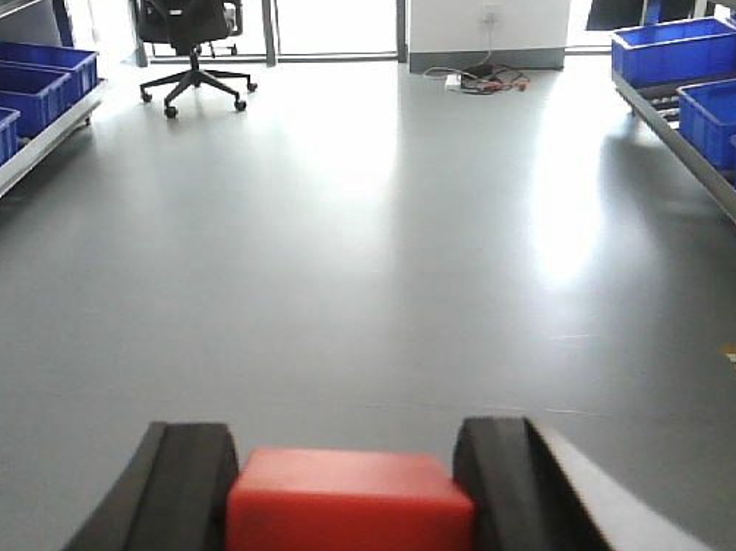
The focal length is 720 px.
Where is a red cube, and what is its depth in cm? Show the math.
Location: (350, 542)
Edges: (227, 547), (470, 547)
Apparent size = 470 - 227 = 243 px
Real size ≈ 3.2 cm
Depth = focal length · real size / apparent size = 720 · 3.2 / 243 = 9.5 cm
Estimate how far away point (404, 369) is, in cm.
179.6
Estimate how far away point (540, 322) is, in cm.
195.0
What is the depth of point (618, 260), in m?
2.23
